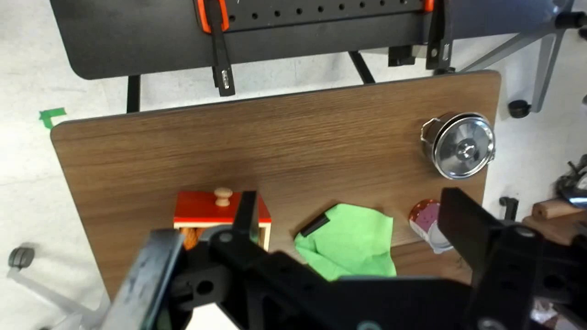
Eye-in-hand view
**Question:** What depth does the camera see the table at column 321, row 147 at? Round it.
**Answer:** About 19 inches.

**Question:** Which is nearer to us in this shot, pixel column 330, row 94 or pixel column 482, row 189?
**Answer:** Pixel column 330, row 94.

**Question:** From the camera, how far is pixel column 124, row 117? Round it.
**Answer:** About 16 inches.

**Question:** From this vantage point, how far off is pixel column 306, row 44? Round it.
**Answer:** About 16 inches.

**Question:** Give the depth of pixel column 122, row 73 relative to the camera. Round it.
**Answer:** About 15 inches.

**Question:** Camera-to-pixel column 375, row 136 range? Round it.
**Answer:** About 20 inches.

